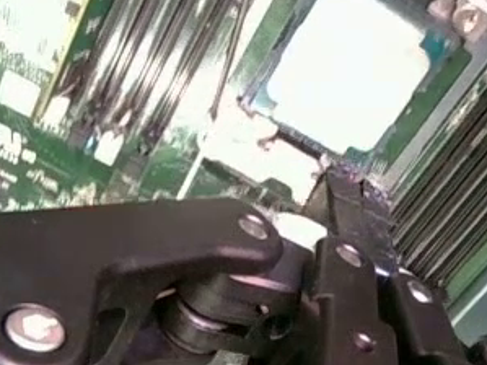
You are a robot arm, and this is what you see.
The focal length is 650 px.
width of the cpu at (354, 69)	43 millimeters.
